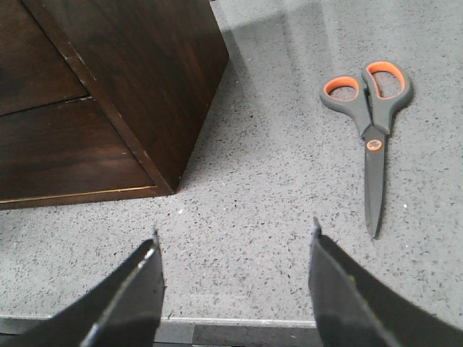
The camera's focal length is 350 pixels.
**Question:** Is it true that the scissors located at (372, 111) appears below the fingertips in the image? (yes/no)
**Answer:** No.

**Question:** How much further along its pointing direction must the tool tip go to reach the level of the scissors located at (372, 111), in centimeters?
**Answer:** 20.7 centimeters.

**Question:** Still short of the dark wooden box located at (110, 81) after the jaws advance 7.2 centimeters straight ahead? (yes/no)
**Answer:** Yes.

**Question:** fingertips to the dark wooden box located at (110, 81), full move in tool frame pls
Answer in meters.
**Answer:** 0.087 meters to the left; 0.038 meters up; 0.164 meters forward.

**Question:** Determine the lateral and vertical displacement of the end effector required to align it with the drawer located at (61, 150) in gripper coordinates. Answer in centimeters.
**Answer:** 14.9 centimeters to the left; 2.6 centimeters down.

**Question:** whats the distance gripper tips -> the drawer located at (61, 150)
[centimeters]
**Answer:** 25.1 centimeters.

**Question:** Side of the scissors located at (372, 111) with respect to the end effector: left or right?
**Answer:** Right.

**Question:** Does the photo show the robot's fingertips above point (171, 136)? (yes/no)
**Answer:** No.

